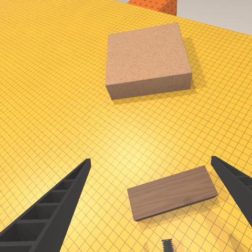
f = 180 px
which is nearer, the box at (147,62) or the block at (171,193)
the block

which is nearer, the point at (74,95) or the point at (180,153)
the point at (180,153)

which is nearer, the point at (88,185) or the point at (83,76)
the point at (88,185)

